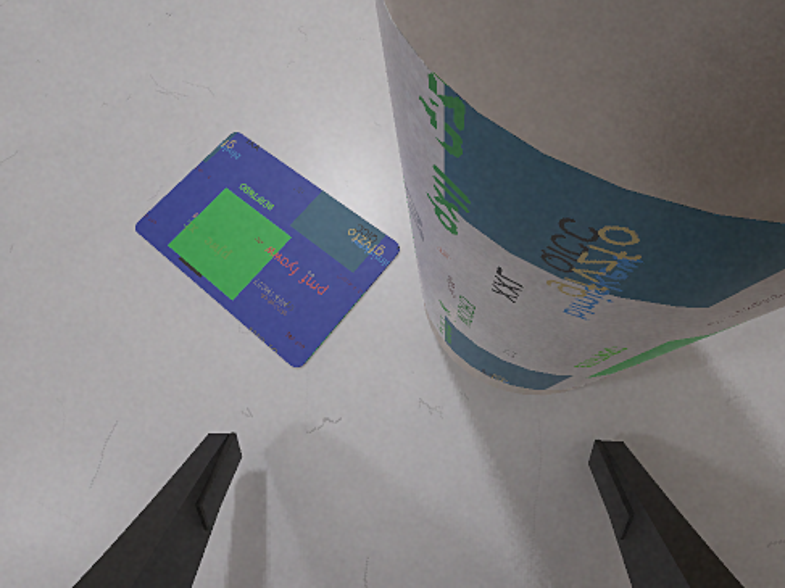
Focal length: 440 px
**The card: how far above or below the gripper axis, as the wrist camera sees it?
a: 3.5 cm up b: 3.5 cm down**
a: 3.5 cm up

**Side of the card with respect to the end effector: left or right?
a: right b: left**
b: left

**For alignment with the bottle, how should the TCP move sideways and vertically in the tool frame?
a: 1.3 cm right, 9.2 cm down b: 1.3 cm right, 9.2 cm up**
b: 1.3 cm right, 9.2 cm up

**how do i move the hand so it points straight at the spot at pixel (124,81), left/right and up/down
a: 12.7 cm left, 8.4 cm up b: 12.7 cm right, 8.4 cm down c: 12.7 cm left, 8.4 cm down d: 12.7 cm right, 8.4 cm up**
a: 12.7 cm left, 8.4 cm up

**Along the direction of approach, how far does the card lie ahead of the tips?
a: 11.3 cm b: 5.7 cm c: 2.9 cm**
b: 5.7 cm

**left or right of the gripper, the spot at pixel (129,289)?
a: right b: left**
b: left

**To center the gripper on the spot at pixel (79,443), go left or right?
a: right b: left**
b: left

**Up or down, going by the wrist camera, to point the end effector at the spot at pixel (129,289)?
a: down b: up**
b: up

